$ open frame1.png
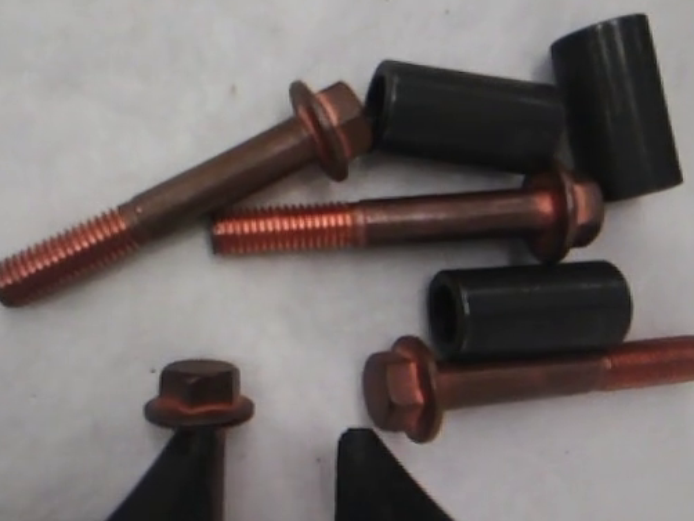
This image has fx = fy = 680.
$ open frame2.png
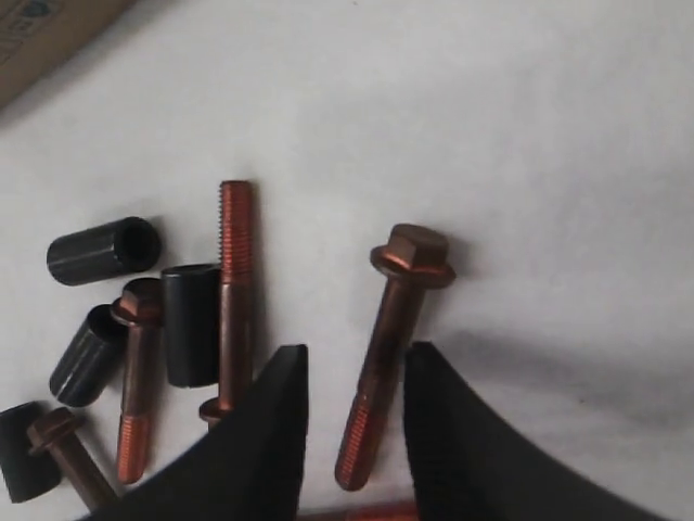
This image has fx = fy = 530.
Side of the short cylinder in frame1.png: right.
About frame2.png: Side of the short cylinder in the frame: left.
